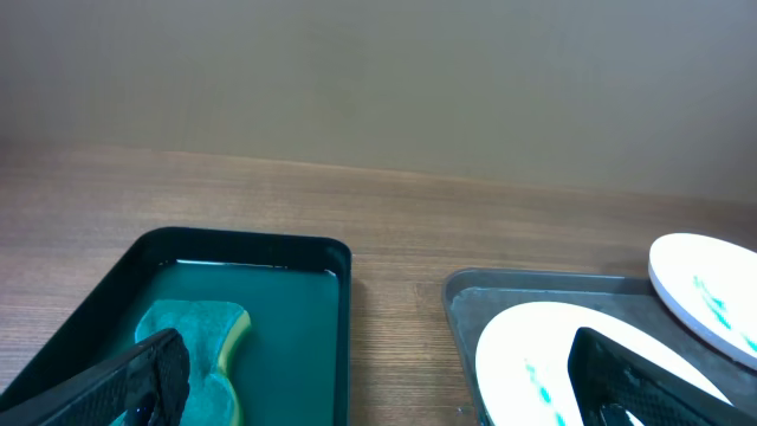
<question>To drag the green-and-yellow sponge at column 211, row 323 toward the centre of the photo, which way should it be pulled, right or left?
A) left B) right</question>
<answer>B</answer>
<question>If you cut the photo in half but wanted to keep the green-and-yellow sponge at column 211, row 323, which half would you keep, right or left?
A) left B) right</question>
<answer>A</answer>
